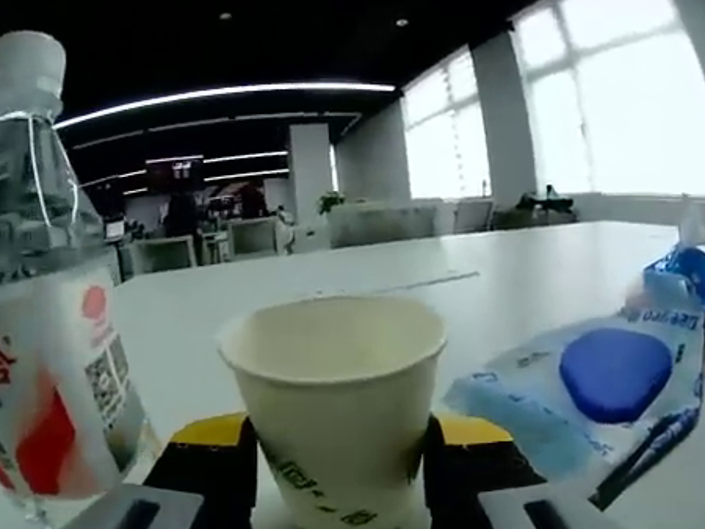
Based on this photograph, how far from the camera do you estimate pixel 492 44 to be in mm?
2578

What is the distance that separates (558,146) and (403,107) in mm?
2709

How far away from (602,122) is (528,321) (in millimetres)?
2551

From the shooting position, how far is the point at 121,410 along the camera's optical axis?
2.47 inches

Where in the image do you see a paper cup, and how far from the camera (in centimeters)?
(336, 406), 7.4 centimeters

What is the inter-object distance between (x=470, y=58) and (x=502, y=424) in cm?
386.1

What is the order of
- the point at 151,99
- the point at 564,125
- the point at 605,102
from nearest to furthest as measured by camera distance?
1. the point at 605,102
2. the point at 564,125
3. the point at 151,99

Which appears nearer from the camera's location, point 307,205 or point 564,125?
point 564,125

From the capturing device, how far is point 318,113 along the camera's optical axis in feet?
16.381

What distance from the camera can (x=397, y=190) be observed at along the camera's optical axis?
15.851 ft

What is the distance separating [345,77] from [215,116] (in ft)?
6.666

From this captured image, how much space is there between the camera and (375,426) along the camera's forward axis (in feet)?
0.258

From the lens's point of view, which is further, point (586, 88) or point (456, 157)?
point (456, 157)

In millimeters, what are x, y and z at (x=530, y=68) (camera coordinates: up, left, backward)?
(1791, -1636, -2321)

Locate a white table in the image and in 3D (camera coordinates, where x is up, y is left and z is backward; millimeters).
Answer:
(542, 273), at (-16, -316, -486)

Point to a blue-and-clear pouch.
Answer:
(602, 390)

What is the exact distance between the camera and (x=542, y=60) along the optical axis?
2.168 metres

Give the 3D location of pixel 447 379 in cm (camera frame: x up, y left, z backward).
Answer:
(-8.3, -6.8, -22.2)

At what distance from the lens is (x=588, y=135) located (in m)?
1.963

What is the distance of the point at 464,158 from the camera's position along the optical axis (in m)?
3.398

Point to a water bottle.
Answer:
(22, 320)
